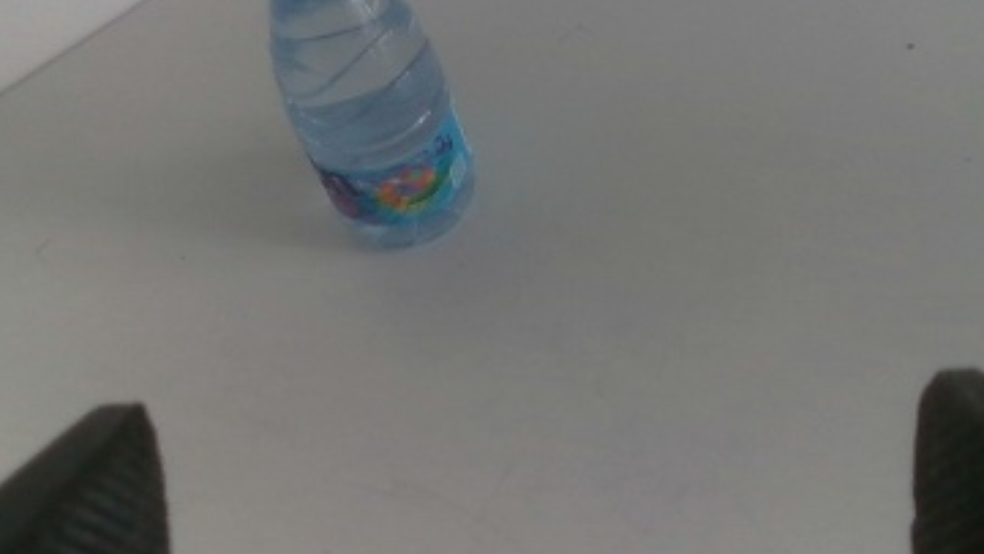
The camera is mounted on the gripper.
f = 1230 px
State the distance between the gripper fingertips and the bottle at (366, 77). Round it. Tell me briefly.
It measures 14 inches.

